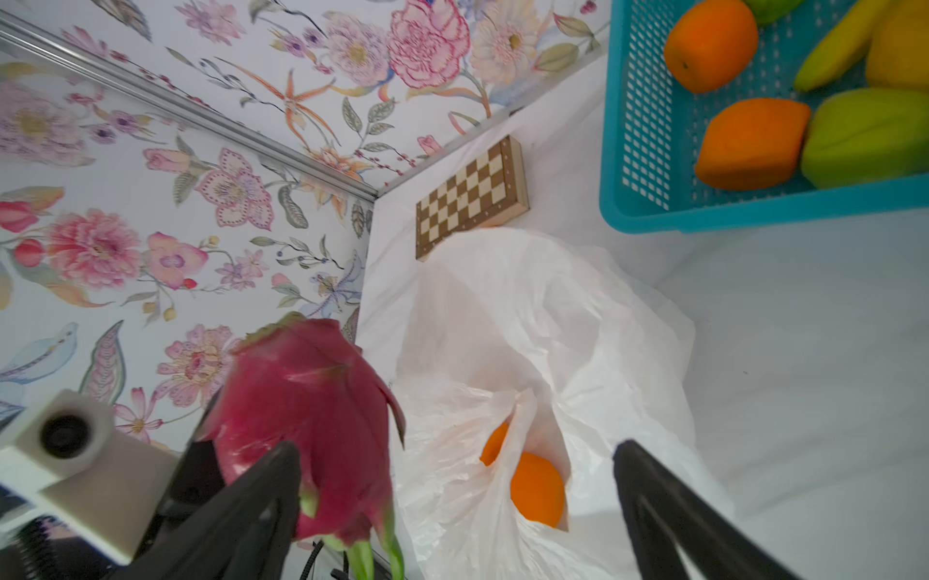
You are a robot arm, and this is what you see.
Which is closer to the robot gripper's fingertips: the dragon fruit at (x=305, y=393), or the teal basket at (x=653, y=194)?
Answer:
the dragon fruit
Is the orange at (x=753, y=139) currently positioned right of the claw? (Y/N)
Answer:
Y
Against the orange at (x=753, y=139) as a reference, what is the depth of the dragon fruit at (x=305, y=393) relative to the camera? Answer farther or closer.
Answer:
closer
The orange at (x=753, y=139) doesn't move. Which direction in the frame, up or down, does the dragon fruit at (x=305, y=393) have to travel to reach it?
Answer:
up
